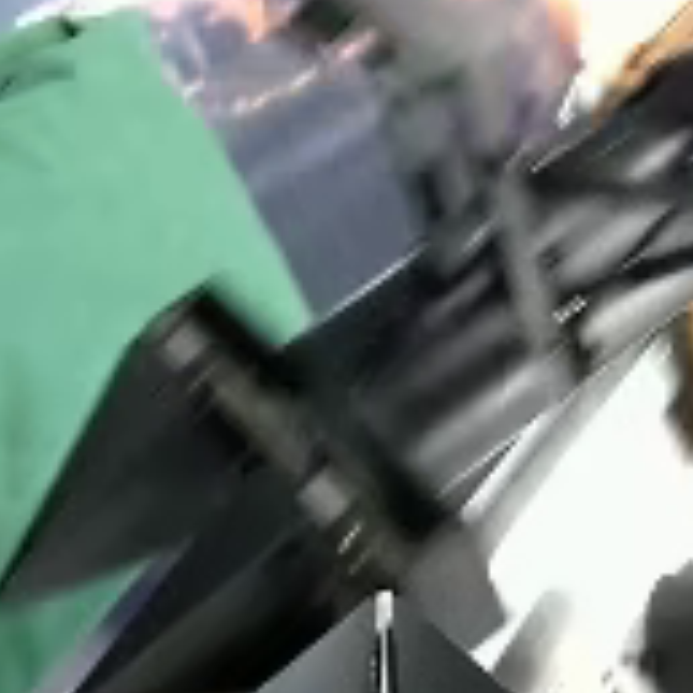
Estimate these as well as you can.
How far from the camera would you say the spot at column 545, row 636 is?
Around 73.1 cm.
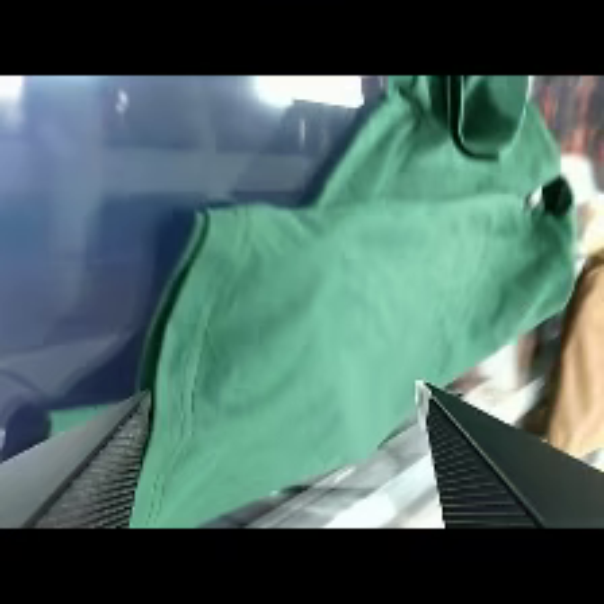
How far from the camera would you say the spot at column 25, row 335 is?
Around 27.4 cm.
